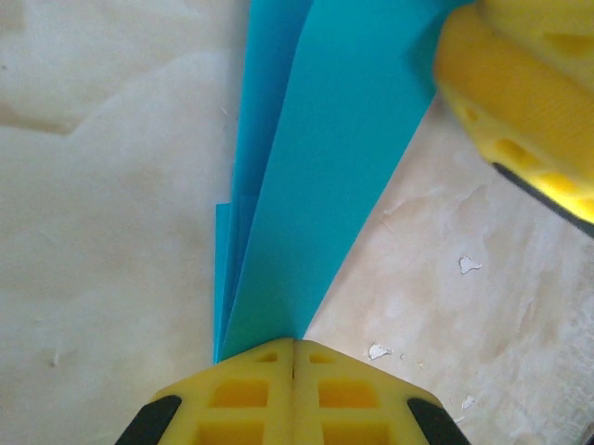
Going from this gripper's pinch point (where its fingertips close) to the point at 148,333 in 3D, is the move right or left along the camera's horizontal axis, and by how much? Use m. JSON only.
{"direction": "left", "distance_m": 0.030}

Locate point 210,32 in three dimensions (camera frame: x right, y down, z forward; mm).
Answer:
(-15, -36, 68)

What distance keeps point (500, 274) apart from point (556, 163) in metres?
0.108

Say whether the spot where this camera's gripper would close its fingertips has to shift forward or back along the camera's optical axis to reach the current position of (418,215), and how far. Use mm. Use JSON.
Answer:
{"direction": "forward", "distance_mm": 23}

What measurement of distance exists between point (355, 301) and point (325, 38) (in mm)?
71

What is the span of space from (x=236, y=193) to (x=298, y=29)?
0.113 feet

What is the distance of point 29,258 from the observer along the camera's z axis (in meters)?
0.059

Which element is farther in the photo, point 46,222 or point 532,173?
point 532,173

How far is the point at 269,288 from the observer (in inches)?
3.17

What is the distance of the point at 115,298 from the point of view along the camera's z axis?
2.70 inches

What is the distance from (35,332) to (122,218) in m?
0.024

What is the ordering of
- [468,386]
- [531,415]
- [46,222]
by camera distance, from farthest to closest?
[531,415] > [468,386] > [46,222]

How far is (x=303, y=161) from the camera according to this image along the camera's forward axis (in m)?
0.076

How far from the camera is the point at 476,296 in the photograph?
0.150 m

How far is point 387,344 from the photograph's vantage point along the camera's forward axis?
121 mm

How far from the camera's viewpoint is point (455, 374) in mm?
154

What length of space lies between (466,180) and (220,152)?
9.4 cm

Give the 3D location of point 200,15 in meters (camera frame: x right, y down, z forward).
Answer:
(-0.017, -0.039, 0.067)

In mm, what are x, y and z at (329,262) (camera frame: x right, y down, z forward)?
(9, 9, 88)

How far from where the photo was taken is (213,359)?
83mm

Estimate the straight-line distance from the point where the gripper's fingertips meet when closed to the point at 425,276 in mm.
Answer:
58

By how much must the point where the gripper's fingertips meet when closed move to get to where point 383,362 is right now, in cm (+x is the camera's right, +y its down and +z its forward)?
(3.0, 1.2, 2.8)

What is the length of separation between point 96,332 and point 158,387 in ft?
0.062

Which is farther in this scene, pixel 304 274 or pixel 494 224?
pixel 494 224

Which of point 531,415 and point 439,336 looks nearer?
point 439,336

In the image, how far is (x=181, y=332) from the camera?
0.078 meters

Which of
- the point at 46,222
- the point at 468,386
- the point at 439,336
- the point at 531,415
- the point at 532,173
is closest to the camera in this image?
the point at 46,222
